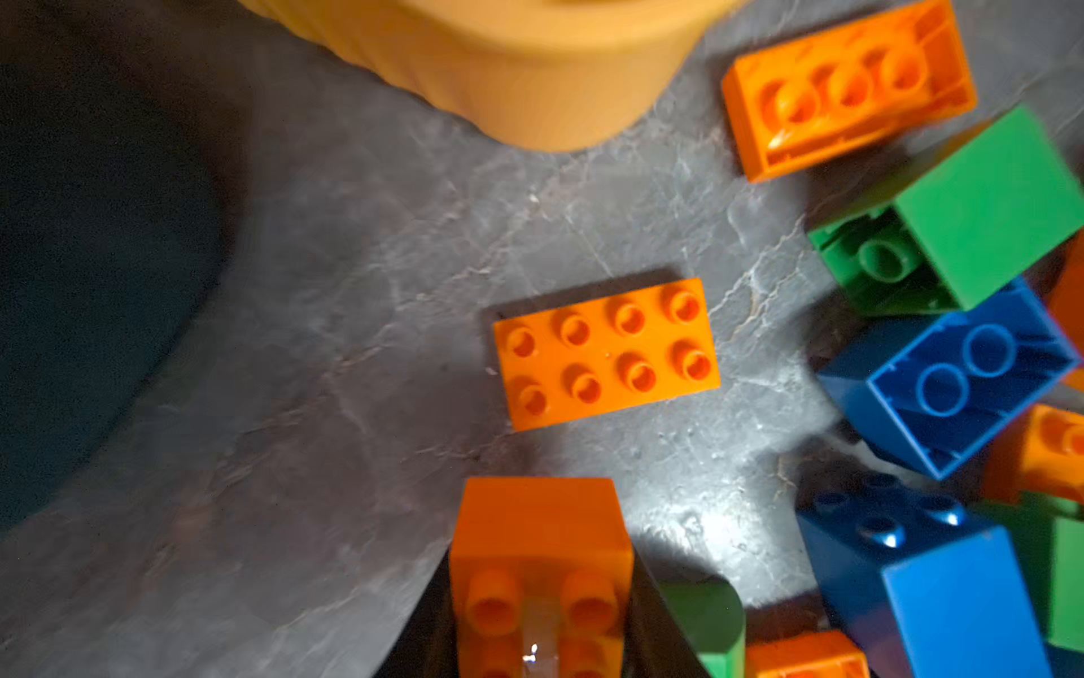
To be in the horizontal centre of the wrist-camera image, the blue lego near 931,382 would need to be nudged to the left.
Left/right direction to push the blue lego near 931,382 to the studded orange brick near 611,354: left.
